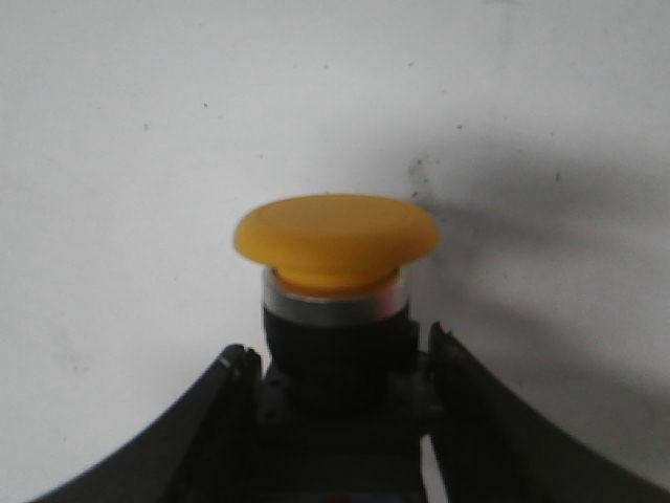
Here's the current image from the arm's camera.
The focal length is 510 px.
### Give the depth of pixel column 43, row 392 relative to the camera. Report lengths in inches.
7.5 inches

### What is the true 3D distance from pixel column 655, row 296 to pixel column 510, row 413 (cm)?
8.7 centimetres

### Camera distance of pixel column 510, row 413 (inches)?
3.2 inches

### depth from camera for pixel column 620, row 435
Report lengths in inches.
5.8 inches

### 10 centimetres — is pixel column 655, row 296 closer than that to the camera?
No

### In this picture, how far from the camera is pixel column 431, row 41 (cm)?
15.0 centimetres

